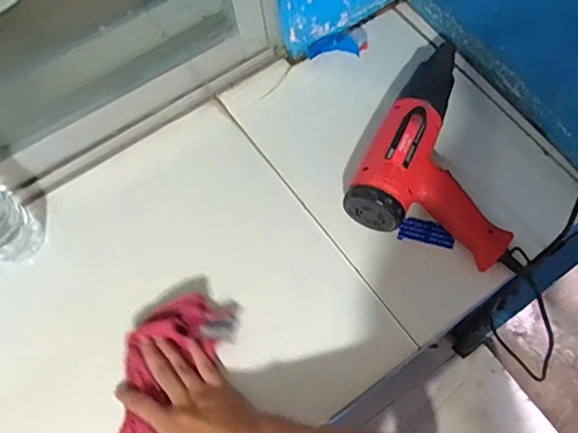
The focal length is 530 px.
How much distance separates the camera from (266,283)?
1.995ft

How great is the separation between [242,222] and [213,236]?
0.128 feet

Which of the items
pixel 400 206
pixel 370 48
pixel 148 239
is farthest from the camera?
pixel 370 48

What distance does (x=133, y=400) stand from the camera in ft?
1.806

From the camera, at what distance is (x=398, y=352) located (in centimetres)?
56.6

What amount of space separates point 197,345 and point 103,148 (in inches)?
11.11

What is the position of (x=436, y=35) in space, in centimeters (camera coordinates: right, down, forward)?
(20.9, -25.2, 74.0)

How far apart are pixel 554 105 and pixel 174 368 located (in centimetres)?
53.6

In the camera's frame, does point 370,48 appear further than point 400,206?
Yes

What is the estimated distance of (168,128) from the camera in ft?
2.367

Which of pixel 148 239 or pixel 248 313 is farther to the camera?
pixel 148 239

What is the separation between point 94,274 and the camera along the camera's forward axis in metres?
0.658

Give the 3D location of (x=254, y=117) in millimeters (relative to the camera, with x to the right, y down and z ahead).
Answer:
(-39, -125, 700)

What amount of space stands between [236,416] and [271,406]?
0.234 feet

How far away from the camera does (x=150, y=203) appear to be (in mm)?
685

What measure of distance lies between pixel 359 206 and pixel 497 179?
0.190m

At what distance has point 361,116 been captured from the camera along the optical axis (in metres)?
0.696

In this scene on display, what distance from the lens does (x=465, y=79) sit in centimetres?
69.1

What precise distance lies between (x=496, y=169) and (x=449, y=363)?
82.7 cm

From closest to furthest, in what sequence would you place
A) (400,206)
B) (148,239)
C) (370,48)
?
(400,206) → (148,239) → (370,48)

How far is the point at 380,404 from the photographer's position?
1.311 meters

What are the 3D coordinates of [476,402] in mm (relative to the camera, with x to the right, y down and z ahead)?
(478, 474, 1271)

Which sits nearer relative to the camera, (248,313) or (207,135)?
(248,313)
